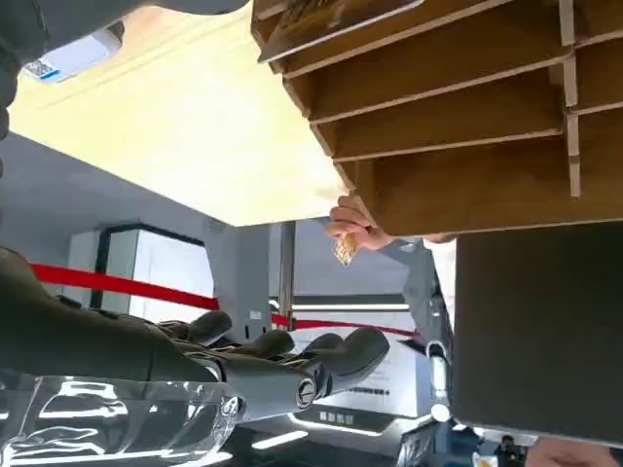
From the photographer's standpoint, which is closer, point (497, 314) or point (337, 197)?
point (497, 314)

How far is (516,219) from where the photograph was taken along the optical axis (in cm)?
21.5

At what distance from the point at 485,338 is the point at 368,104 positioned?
161 millimetres

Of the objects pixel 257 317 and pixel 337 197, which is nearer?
pixel 337 197

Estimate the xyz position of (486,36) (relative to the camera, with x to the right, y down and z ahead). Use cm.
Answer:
(6.6, -7.5, 16.5)

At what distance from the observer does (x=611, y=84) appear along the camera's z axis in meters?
0.16

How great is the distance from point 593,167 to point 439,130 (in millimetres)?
77

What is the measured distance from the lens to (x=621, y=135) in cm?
20.7

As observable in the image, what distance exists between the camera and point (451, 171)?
238 millimetres

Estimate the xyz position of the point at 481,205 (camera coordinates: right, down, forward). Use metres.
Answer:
(0.088, -0.014, 0.225)

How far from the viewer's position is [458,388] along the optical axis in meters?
0.26

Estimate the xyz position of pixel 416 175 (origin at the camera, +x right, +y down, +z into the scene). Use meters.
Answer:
(0.059, -0.033, 0.246)

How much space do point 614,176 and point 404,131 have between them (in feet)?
0.32

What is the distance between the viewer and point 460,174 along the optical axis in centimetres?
23.5

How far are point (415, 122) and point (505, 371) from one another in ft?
0.51

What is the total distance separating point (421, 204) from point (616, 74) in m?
0.10

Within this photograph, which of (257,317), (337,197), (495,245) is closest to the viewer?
(495,245)

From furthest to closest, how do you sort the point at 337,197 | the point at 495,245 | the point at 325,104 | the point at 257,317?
the point at 257,317
the point at 337,197
the point at 495,245
the point at 325,104

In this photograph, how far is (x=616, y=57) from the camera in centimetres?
16.6

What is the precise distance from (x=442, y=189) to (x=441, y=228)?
0.074 ft

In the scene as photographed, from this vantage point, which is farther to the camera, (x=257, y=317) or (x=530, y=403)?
(x=257, y=317)

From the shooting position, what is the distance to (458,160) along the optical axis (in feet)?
0.78

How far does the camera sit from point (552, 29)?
0.15m
